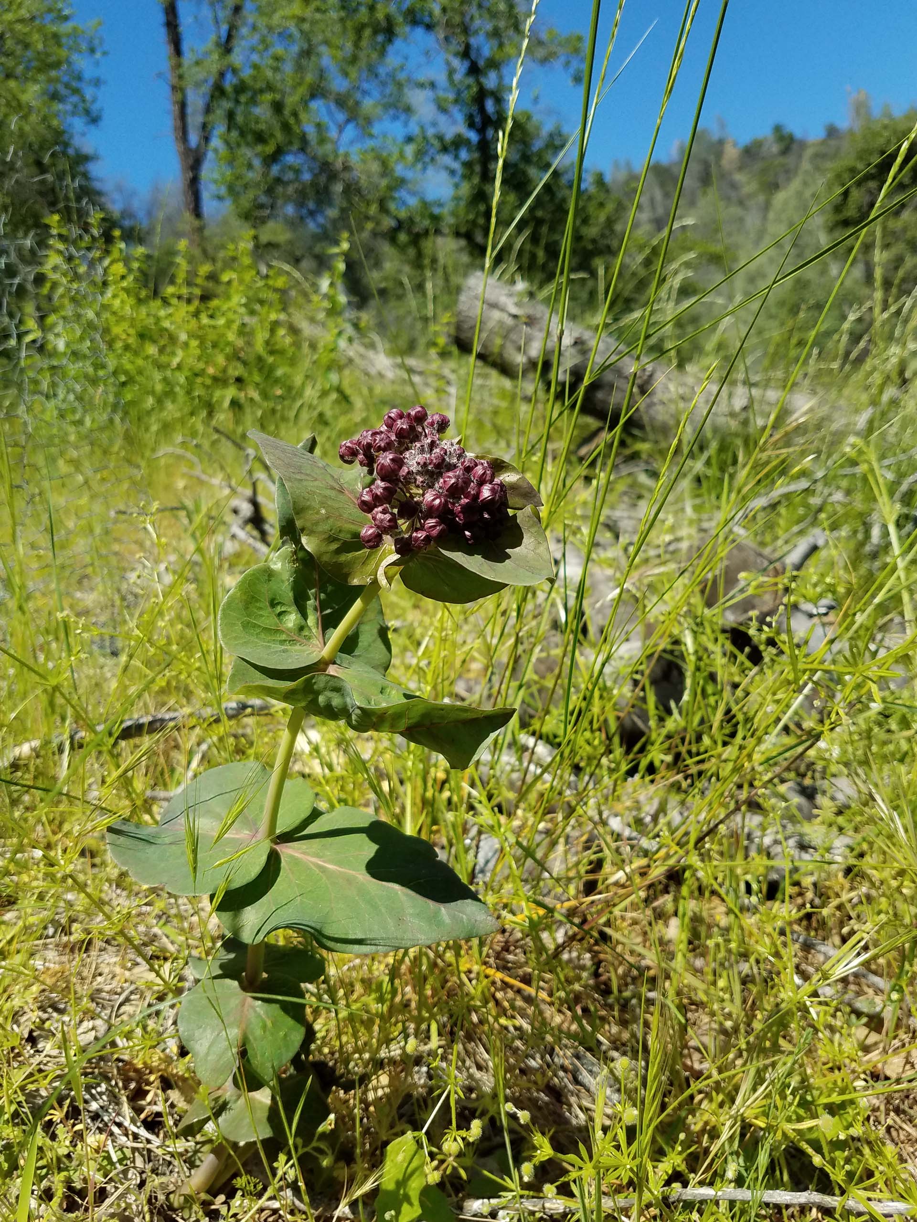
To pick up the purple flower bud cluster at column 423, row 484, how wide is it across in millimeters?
My estimate is 68 millimetres.
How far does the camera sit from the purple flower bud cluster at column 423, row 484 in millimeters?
It's roughly 324 millimetres from the lens.
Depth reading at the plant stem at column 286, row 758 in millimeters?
It's 345 millimetres away.
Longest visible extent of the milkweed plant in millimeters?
Probably 309 millimetres.
